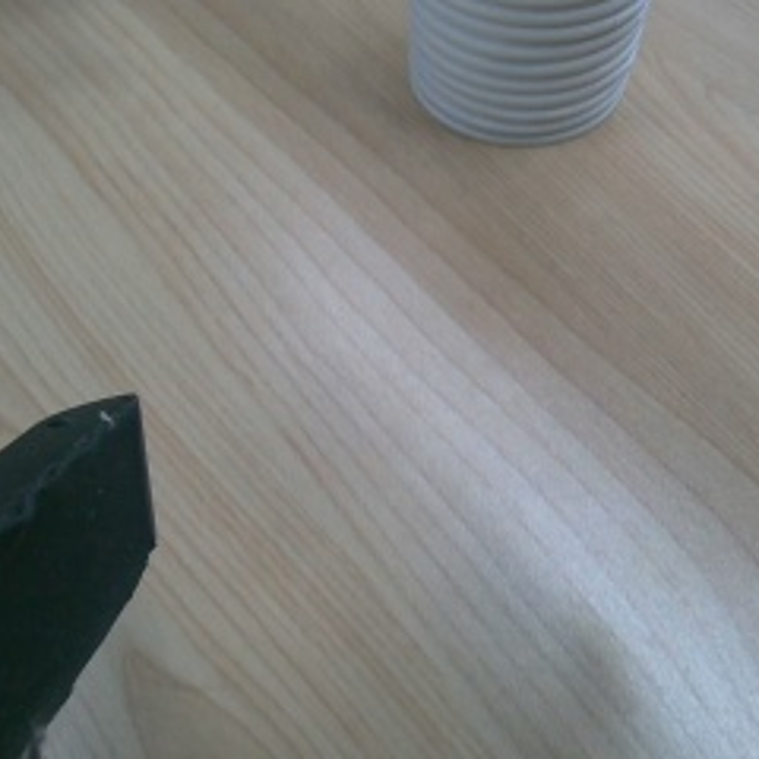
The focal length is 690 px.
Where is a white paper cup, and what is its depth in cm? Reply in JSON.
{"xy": [520, 61], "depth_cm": 18.7}
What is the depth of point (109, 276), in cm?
19.6
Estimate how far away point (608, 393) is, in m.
0.174
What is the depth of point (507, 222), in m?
0.200
